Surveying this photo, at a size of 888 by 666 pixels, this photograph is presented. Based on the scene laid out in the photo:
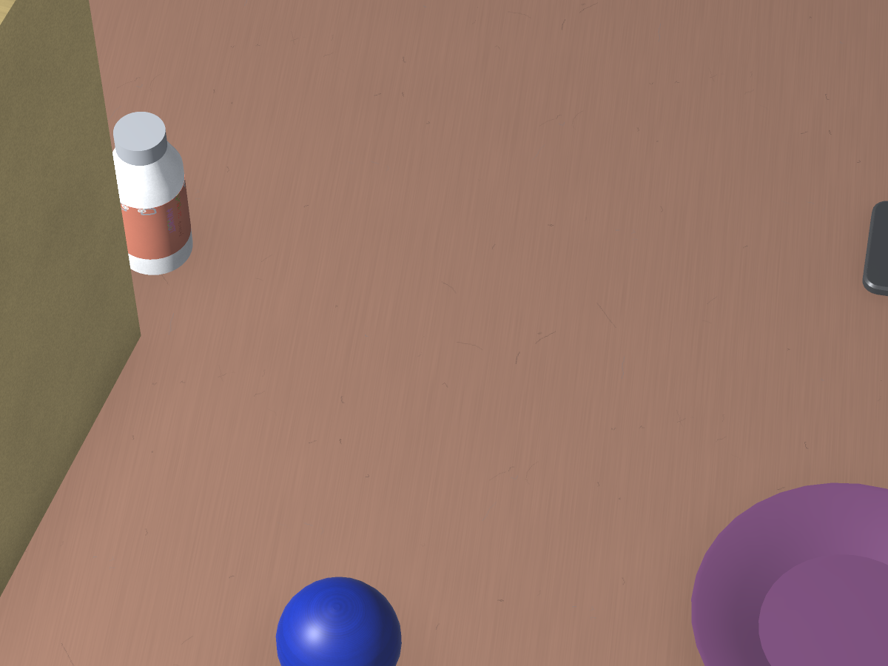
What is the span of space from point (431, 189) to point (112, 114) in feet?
0.688

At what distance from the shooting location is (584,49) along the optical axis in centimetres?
179.4

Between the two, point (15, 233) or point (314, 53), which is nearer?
point (15, 233)

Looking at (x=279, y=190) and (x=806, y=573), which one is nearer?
(x=806, y=573)

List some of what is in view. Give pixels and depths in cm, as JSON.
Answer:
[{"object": "bottle", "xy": [152, 194], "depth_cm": 162.9}]

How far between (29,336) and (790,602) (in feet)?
1.433

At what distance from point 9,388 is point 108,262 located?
123 millimetres

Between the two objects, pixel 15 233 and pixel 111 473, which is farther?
pixel 111 473

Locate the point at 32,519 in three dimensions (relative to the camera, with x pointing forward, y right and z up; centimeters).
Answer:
(156.7, -22.9, -10.4)

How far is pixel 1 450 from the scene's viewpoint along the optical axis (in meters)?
1.490

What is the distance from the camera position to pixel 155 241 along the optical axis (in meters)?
1.661

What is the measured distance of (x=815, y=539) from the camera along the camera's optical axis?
1560 mm

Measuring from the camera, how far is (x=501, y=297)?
5.493 ft

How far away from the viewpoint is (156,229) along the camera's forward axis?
1.653 metres

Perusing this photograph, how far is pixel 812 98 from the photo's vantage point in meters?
1.767

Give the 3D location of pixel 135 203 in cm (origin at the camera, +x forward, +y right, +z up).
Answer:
(163.3, -17.9, 7.5)

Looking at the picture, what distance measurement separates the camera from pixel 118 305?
1.605 metres

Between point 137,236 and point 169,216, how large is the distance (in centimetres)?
2.5
